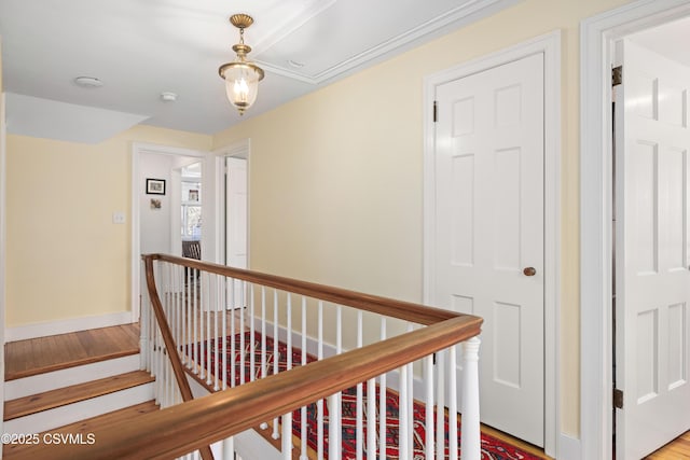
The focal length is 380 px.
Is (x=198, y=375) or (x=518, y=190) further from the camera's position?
(x=198, y=375)

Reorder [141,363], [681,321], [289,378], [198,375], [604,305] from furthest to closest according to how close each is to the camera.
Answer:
1. [141,363]
2. [198,375]
3. [681,321]
4. [604,305]
5. [289,378]

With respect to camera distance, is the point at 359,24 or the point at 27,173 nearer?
the point at 359,24

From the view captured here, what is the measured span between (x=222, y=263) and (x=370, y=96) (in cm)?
309

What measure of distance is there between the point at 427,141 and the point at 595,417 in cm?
170

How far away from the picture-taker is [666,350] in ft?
6.68

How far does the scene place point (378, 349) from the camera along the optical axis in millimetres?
907

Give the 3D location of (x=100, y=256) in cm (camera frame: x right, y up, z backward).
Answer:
(-263, -29, -410)

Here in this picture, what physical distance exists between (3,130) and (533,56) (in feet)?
10.2

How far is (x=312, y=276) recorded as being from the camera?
133 inches

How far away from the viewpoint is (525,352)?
1.99 metres

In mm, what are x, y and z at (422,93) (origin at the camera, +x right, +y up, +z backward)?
(501, 889, -2473)

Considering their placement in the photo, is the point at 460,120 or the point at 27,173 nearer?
the point at 460,120

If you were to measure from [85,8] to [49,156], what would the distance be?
2.38 meters

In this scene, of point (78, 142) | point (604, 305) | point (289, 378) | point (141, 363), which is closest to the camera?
point (289, 378)

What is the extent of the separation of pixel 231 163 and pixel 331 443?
439cm

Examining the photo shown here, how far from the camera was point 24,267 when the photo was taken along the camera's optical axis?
12.1ft

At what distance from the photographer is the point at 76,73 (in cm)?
290

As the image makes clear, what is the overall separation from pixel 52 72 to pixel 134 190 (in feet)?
5.10

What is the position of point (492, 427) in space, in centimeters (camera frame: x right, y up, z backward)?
(82, -110, -213)

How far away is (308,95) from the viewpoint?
134 inches

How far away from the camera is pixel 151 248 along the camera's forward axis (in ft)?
19.9

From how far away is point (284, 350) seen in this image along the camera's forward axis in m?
3.46
